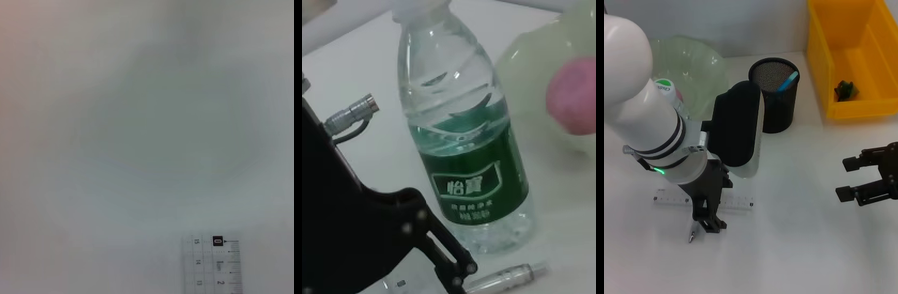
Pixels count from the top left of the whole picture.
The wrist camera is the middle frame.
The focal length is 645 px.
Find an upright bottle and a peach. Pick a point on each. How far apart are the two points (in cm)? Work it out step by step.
Upright bottle: pixel (465, 128), depth ≈ 36.7 cm
Peach: pixel (593, 95), depth ≈ 44.6 cm
Gap across the image ≈ 10.1 cm
Depth gap = 44.6 - 36.7 = 7.9 cm
Straight-line distance = √(gap across the image² + depth gap²) = √(10.1² + 7.9²) = 12.8 cm
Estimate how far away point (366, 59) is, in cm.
78.0
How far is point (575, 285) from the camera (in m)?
0.377
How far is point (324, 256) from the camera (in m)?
0.305
